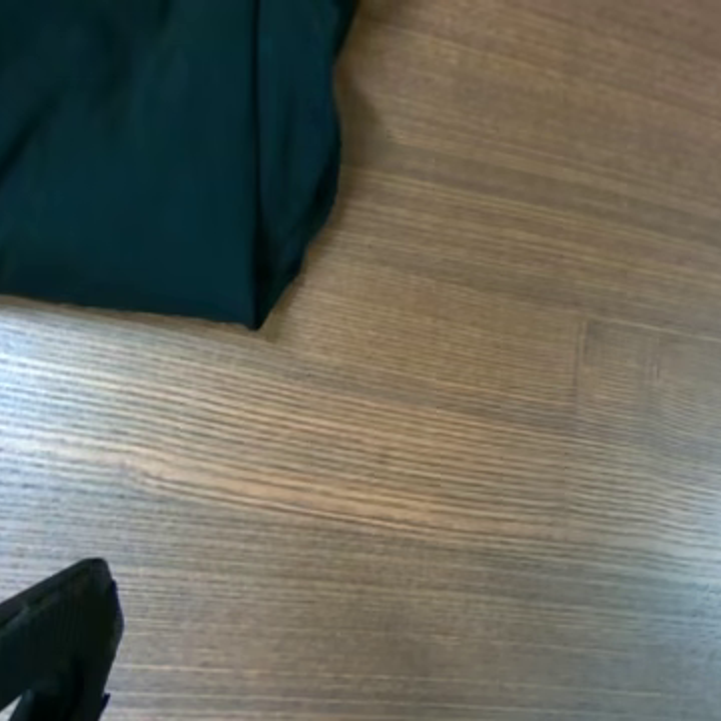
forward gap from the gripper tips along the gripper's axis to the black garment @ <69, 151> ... 13.3cm
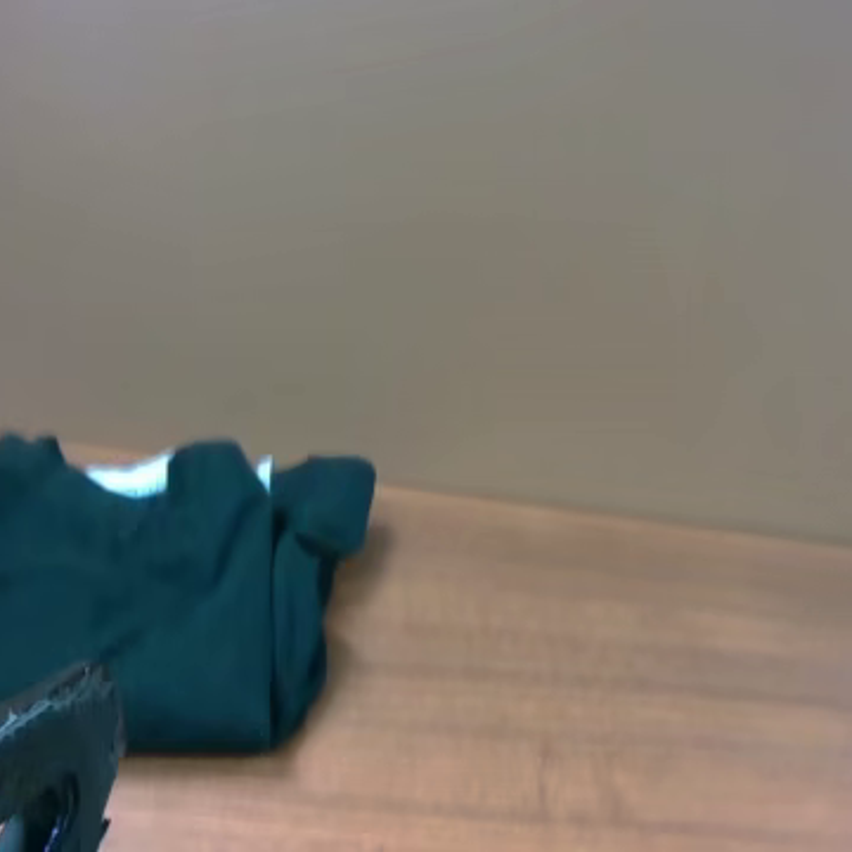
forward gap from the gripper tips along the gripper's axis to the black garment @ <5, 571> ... 24.0cm
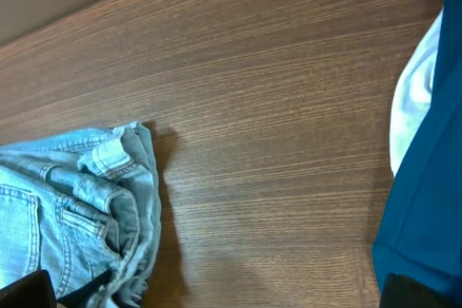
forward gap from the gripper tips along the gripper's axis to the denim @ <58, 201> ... 19.2cm
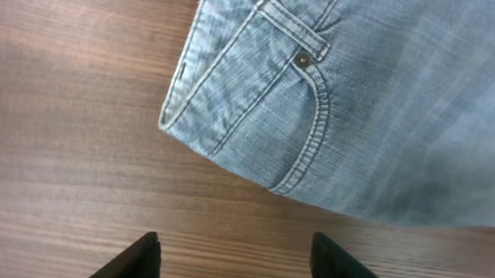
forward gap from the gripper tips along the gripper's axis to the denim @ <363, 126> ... 12.2cm
